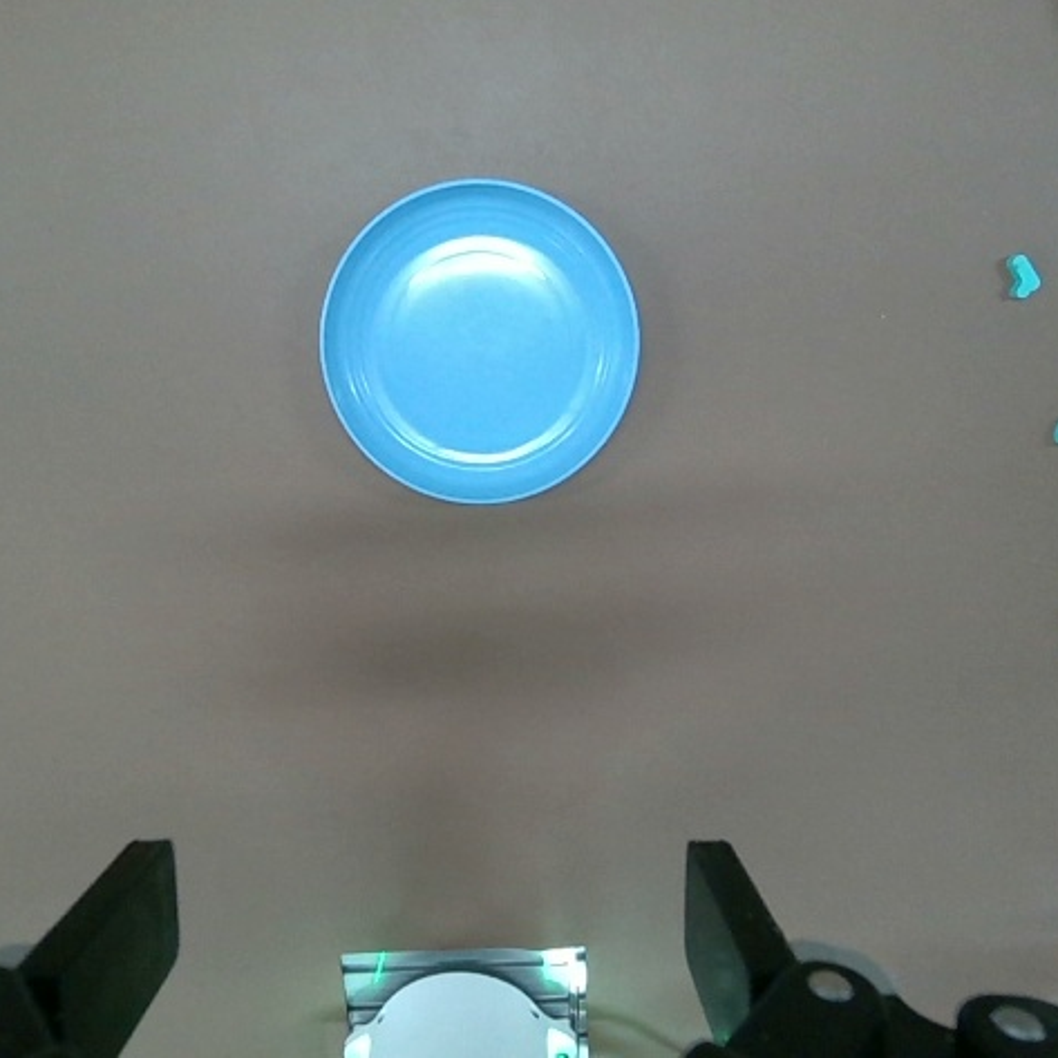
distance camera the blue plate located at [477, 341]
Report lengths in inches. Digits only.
21.7
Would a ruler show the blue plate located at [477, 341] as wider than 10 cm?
yep
